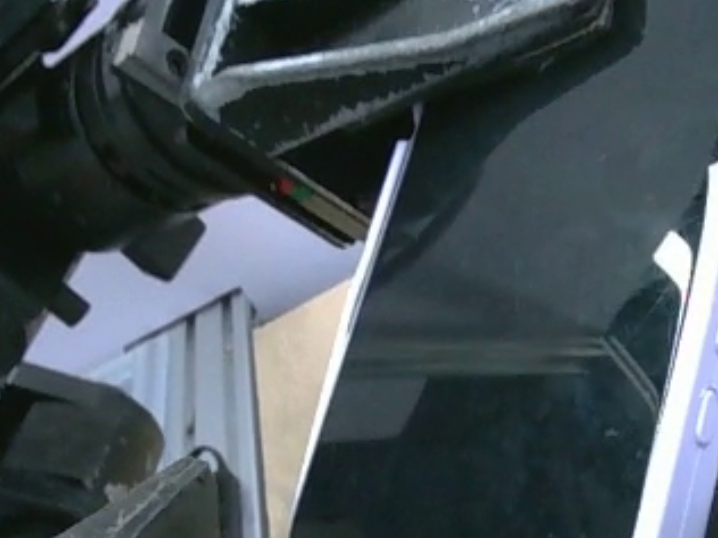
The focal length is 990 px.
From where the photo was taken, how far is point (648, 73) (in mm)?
144

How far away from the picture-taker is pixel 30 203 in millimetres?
300

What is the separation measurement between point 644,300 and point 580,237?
1.8 cm

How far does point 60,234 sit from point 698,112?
0.221 m

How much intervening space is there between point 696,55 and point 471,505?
70mm

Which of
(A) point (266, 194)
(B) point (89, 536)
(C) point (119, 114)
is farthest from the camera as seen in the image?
(C) point (119, 114)

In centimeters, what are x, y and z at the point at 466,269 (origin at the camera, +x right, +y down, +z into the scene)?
(1.7, 0.0, 15.5)

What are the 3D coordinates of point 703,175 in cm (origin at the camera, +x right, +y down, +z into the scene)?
(4.5, -1.2, 12.6)

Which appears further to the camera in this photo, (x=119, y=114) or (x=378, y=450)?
(x=119, y=114)

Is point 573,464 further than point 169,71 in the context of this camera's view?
No

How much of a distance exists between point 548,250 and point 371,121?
0.062m

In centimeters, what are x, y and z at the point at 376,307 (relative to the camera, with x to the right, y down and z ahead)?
(0.3, 0.7, 16.9)

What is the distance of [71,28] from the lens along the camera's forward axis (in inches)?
11.08

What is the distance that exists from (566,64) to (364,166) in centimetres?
6.2

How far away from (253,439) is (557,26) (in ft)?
1.482

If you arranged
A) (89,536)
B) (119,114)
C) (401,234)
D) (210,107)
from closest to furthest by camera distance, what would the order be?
1. (89,536)
2. (401,234)
3. (210,107)
4. (119,114)

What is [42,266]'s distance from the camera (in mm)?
312

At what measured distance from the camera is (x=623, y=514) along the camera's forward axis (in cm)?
11.2

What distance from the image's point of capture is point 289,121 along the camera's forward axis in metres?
0.196

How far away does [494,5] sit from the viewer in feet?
0.550

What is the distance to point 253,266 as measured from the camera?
0.712 metres

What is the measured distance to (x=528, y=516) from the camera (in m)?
0.123

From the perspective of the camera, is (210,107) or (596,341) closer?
(596,341)
